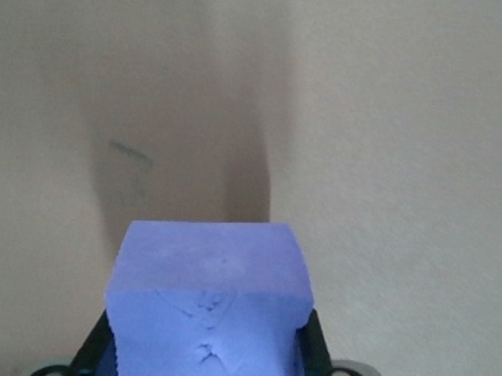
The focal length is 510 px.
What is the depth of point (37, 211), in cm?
22.0
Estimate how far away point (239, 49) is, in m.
0.204
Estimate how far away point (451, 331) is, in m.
0.227
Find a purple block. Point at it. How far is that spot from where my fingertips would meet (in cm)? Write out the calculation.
Where the fingertips would meet: at (209, 353), depth ≈ 16.4 cm
Purple block: at (209, 300), depth ≈ 13.7 cm
Ahead = object depth - fingertip depth = 13.7 - 16.4 = -2.7 cm
Right of the fingertips ≈ 0.2 cm
Down from the fingertips ≈ -2.5 cm
Straight-line distance = sqrt(ahead^2 + right^2 + down^2) = sqrt((-2.7)^2 + 0.2^2 + (-2.5)^2) = 3.7 cm
